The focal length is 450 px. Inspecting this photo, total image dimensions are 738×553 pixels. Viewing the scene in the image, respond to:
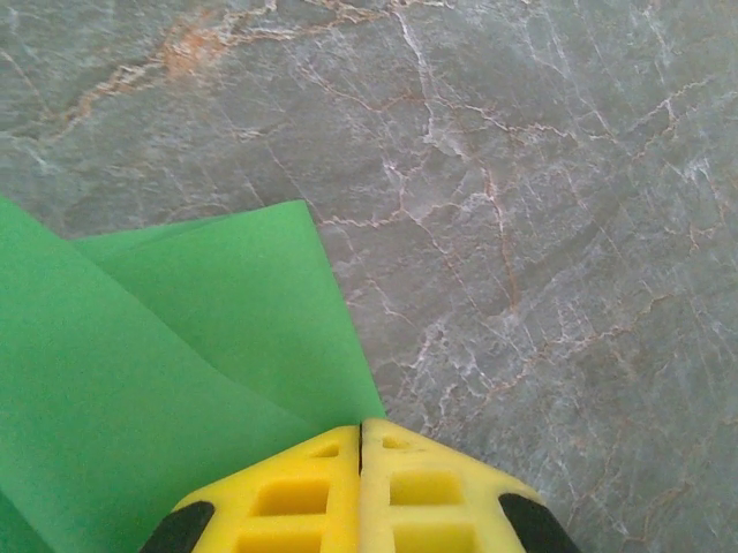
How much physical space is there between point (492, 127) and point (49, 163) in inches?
4.53

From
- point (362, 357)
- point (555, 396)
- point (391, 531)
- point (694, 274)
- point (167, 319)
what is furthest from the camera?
point (694, 274)

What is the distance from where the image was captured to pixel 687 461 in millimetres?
152

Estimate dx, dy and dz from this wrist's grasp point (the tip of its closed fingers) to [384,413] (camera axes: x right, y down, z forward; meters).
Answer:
(0.004, -0.004, 0.008)

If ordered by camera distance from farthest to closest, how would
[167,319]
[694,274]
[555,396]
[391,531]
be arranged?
1. [694,274]
2. [555,396]
3. [167,319]
4. [391,531]

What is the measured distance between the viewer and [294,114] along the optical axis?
106 mm

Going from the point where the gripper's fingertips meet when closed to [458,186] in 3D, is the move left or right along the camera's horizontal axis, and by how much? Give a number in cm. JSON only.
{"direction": "right", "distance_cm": 2.5}

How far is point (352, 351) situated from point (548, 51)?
0.135 meters

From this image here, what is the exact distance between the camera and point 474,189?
5.09 inches

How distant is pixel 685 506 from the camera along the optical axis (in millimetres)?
146

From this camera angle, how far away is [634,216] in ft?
0.545

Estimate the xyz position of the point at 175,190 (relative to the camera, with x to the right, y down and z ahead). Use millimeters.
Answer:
(-37, -17, 90)

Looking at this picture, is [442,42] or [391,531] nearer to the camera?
[391,531]

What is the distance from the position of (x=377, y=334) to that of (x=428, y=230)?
3.2cm

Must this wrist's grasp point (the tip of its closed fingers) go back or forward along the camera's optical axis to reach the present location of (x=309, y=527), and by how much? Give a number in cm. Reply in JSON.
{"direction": "back", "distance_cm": 3.4}

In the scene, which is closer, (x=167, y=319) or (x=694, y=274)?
(x=167, y=319)

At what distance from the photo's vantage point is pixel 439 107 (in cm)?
12.9

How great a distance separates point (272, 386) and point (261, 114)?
0.197ft

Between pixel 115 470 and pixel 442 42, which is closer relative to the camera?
pixel 115 470

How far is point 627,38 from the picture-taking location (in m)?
0.191

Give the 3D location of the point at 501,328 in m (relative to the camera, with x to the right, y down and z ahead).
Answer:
(0.038, 0.014, 0.124)

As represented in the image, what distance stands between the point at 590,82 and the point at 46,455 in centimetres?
19.7

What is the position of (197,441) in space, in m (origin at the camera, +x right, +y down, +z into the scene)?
(-0.029, 0.029, 0.079)

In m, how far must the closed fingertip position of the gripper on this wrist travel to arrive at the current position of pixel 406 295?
0.036

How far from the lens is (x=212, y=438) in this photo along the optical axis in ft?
0.262

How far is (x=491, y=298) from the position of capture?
0.124 metres

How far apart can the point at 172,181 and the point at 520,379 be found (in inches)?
3.91
